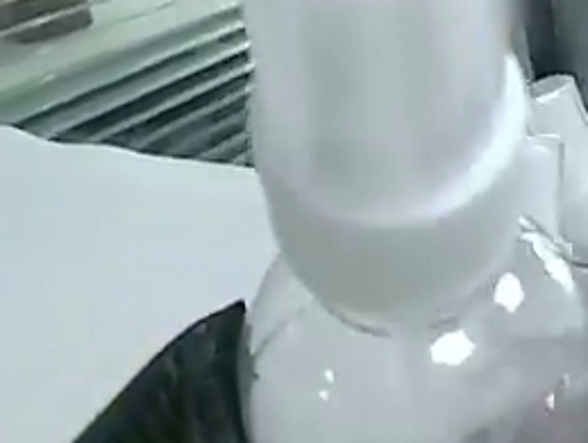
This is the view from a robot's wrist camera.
which is nearer, pixel 334,394 or pixel 185,219 pixel 334,394
Could you check which is nearer to the camera, pixel 12,187 or pixel 198,414? pixel 198,414
Depth ordering question: pixel 244,423 in front of pixel 203,285 relative to the camera? yes
